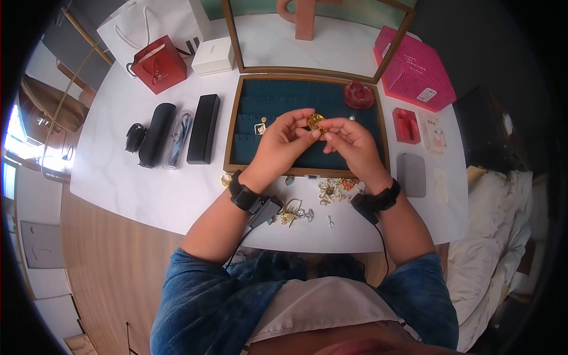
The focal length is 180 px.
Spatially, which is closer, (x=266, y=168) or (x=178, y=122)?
(x=266, y=168)

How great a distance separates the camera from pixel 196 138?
1.189 feet

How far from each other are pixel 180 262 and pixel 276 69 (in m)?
0.466

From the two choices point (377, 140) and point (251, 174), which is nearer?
point (251, 174)

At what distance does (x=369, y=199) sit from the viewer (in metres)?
0.315

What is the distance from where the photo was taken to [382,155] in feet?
1.188

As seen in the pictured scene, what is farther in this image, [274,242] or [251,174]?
[274,242]

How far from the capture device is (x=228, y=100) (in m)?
0.415

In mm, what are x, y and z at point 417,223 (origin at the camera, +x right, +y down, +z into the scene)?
(267, 92, 281)

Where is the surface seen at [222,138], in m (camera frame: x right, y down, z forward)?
(-0.141, -0.088, 0.396)

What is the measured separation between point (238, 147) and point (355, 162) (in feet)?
0.765

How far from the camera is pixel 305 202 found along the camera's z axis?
14.45 inches

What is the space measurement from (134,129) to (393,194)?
633mm

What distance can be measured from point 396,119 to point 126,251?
6.718ft

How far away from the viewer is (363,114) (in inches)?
14.74

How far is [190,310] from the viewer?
16.7cm

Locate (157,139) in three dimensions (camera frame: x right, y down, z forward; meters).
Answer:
(-0.313, -0.094, 0.366)

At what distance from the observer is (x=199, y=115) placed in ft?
1.229

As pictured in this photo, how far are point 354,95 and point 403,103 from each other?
0.207 meters

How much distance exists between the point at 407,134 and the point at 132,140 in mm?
713

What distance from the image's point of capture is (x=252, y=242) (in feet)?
1.146
